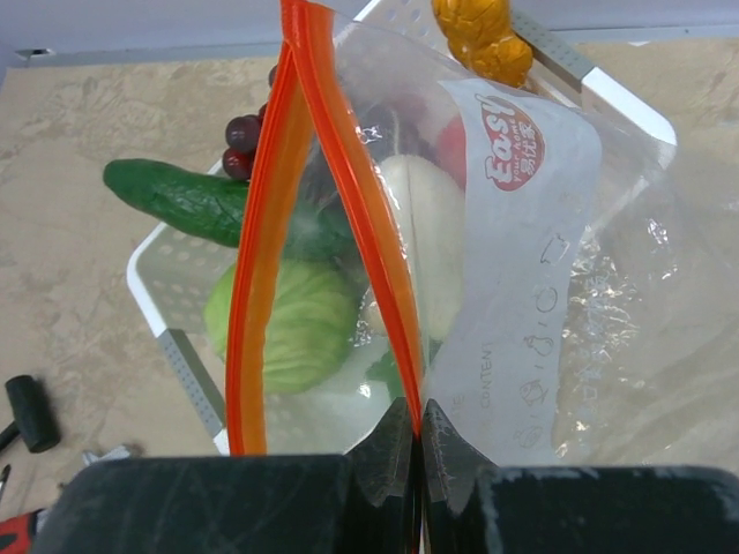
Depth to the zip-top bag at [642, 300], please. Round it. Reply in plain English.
It's about 29cm away.
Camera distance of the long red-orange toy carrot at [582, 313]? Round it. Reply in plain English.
I can't find the long red-orange toy carrot in this picture.
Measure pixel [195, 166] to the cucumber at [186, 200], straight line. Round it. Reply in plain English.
19cm or so.
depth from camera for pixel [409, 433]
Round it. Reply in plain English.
About 11cm from the camera.
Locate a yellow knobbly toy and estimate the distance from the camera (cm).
[484, 32], 26cm
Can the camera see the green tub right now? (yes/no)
no
